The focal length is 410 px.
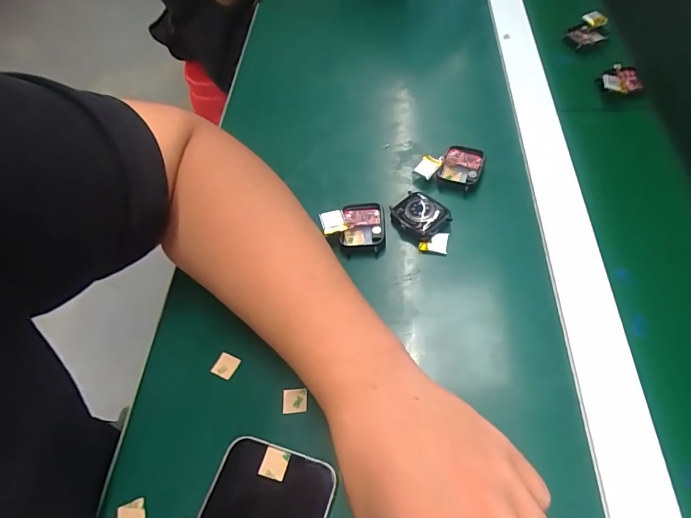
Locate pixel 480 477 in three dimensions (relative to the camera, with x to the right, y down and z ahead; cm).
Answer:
(6.1, 9.8, 17.8)

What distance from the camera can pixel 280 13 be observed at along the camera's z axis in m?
0.57

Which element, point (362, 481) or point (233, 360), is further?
point (233, 360)

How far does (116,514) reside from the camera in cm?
26.1

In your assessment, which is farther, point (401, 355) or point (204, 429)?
point (204, 429)

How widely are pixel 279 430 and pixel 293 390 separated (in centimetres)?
2.6

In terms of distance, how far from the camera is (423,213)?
32.3 cm

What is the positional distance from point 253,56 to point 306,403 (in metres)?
0.60

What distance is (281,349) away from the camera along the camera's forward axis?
254mm

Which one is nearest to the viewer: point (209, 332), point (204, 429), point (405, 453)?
point (405, 453)

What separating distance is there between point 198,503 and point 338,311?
142 mm

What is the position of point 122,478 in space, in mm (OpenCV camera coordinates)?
(-138, 138, 273)

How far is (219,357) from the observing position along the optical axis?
301 mm

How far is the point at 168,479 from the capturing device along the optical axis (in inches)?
10.43

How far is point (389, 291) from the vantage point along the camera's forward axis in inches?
12.25

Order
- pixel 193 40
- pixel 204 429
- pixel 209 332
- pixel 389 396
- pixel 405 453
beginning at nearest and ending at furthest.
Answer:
1. pixel 405 453
2. pixel 389 396
3. pixel 204 429
4. pixel 209 332
5. pixel 193 40

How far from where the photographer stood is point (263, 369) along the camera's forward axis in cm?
29.2

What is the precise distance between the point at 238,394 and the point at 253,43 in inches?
22.50

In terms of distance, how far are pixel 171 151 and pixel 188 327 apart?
12.5 centimetres

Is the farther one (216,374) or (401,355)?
(216,374)

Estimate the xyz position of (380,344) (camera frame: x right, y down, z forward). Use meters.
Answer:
(0.021, 0.049, 0.233)

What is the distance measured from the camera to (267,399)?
0.28 metres

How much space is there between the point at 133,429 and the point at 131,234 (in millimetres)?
130
